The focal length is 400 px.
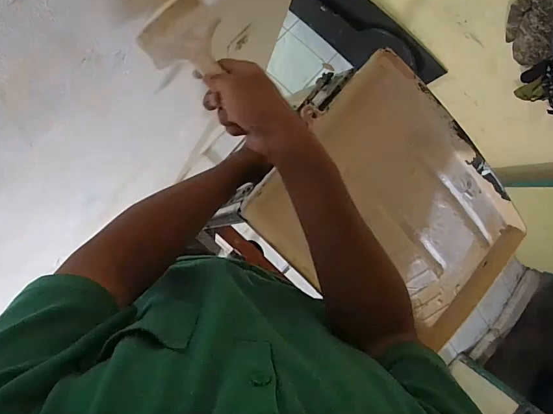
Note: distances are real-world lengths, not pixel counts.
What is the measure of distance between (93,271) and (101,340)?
127 millimetres

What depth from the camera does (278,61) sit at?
212.8cm

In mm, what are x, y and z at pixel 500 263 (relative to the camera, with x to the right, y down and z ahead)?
(326, 68, 501)

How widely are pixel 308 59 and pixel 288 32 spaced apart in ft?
0.598

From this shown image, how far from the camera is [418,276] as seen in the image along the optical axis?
1.711 feet

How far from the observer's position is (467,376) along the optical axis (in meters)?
2.003

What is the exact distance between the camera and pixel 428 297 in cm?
51.9

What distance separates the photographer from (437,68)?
1.763 m

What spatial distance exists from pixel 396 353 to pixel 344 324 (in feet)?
0.184

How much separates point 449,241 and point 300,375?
372 millimetres

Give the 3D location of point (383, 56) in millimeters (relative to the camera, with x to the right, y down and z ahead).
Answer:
(143, -185, 464)

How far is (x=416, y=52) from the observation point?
179.0cm

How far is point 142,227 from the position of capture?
381 millimetres

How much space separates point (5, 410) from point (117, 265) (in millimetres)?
217

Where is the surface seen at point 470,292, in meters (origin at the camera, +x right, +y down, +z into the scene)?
(0.284, 0.111, 0.514)

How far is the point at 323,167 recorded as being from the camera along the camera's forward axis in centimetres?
35.7

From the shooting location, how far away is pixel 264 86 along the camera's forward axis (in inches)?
13.98
